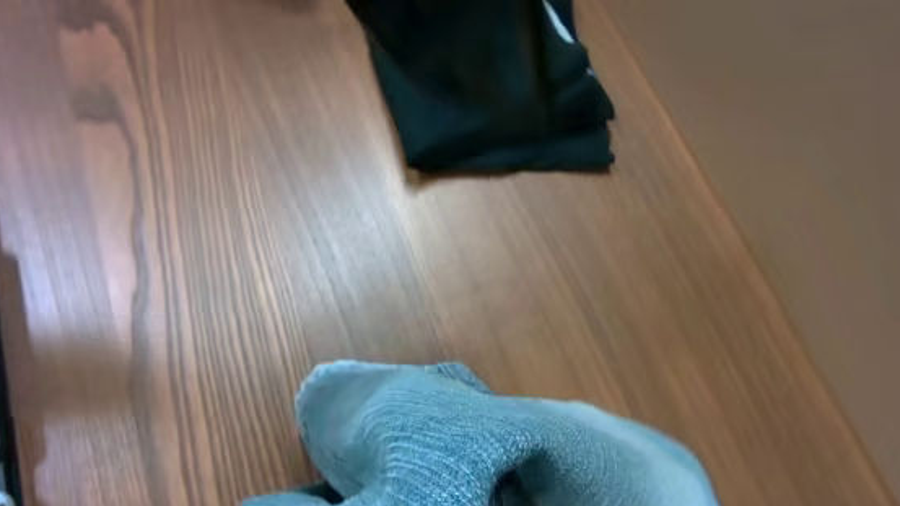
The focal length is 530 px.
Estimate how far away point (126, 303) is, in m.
0.469
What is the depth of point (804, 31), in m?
0.479
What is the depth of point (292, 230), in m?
0.522
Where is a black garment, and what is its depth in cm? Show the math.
Pixel: (498, 103)
Endpoints: (381, 85), (599, 85)
Size in the image = 599 - 381 = 218 px
Physical size ~ 24.2 cm
Distance = focal length * physical size / size in the image = 530 * 24.2 / 218 = 58.8 cm
